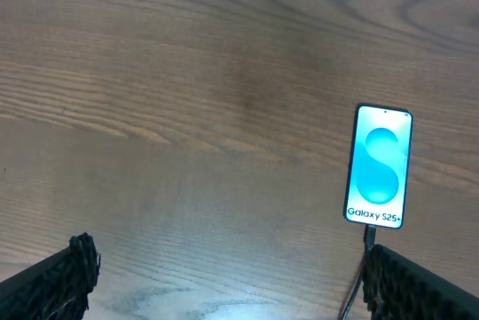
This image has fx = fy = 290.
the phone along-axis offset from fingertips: 26.4 cm
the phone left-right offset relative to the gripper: Right 19.6 cm
